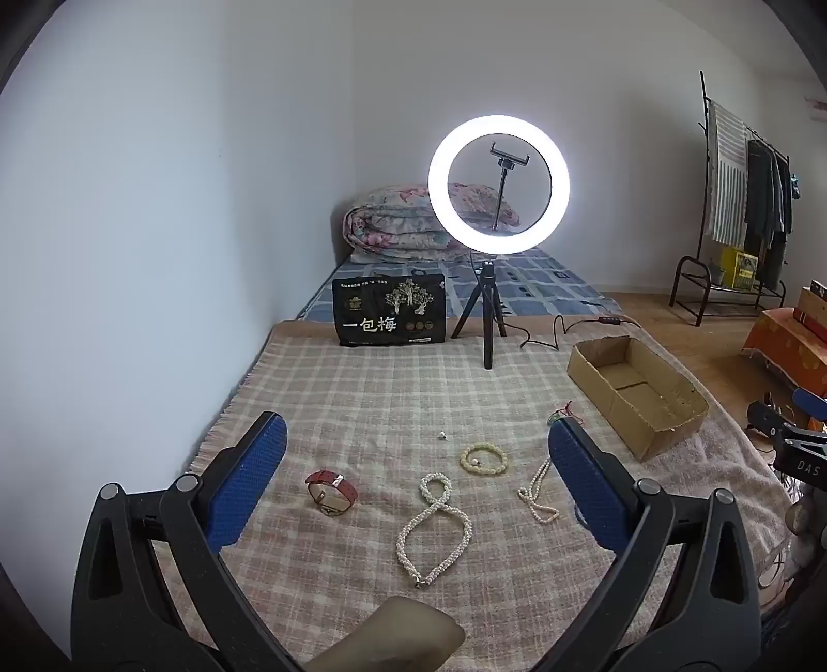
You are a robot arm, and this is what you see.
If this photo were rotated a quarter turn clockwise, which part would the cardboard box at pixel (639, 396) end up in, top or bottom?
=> bottom
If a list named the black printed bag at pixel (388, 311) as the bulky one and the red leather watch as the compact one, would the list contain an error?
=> no
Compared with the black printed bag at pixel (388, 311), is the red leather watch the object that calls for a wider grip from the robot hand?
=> no
